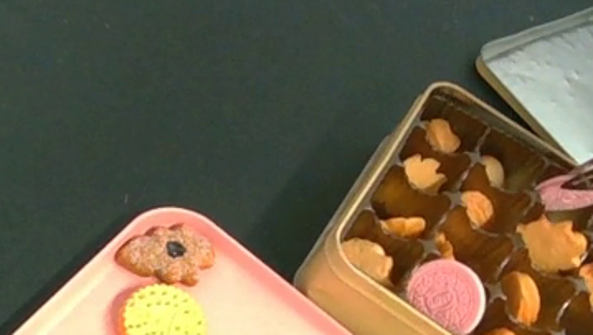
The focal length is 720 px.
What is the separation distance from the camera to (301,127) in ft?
1.680

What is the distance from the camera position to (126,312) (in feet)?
1.181

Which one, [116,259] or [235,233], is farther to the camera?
[235,233]

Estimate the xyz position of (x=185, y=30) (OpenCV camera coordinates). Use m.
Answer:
(-0.081, -0.099, 0.526)

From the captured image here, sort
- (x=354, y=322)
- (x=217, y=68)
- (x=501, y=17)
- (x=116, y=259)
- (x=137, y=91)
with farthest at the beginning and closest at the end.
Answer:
(x=501, y=17)
(x=217, y=68)
(x=137, y=91)
(x=354, y=322)
(x=116, y=259)

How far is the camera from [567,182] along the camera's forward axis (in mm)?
463

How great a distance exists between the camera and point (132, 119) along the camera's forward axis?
457 mm

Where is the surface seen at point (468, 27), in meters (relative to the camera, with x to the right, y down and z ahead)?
(0.140, -0.116, 0.662)

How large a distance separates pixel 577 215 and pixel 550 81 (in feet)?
0.649

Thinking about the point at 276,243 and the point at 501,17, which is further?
the point at 501,17

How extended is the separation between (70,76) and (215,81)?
0.102 m

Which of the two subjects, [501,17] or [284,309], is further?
[501,17]

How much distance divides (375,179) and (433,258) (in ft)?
0.183

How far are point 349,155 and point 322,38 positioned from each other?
11.3cm

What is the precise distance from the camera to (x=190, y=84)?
49.6cm

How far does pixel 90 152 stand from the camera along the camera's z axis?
42.9cm

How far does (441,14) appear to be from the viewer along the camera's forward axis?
25.92 inches

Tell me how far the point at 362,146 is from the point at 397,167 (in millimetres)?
77

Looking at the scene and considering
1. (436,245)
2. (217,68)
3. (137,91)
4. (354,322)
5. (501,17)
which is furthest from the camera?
(501,17)

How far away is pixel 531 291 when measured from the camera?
437 millimetres

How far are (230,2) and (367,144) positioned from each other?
152mm

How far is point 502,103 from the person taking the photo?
61.7 cm

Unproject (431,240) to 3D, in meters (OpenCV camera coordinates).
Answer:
(0.075, 0.043, 0.434)
